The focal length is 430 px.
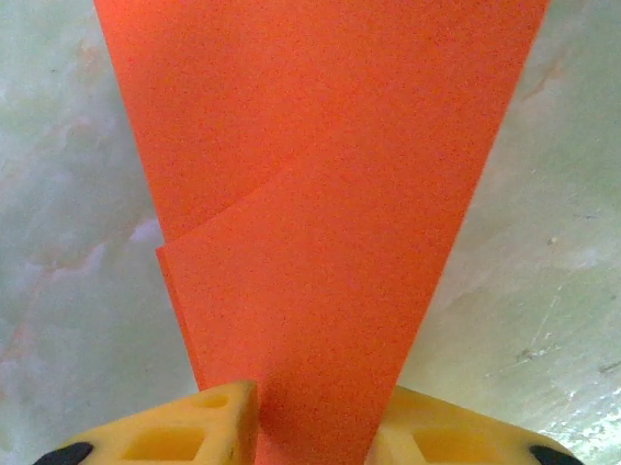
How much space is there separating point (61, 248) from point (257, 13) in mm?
91

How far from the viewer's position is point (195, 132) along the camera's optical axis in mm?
121

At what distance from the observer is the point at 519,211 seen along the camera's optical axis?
10.2 cm

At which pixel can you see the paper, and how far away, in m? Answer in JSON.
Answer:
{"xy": [314, 197], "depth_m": 0.103}

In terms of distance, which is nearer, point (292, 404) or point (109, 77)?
point (292, 404)

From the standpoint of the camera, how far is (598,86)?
100 mm

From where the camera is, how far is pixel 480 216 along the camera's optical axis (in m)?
0.10

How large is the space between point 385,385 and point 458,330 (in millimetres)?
30

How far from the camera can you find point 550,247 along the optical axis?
3.95 inches

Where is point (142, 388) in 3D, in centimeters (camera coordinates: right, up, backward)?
(-4.9, -4.5, -12.2)

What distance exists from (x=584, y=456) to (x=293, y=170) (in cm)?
9.4

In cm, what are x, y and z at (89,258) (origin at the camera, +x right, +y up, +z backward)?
(-6.7, -0.8, -12.9)

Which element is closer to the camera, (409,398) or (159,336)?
(409,398)

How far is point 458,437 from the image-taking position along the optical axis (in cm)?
7.1

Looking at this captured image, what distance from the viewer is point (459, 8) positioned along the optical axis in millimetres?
101

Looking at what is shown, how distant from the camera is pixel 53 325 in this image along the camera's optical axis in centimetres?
13.1
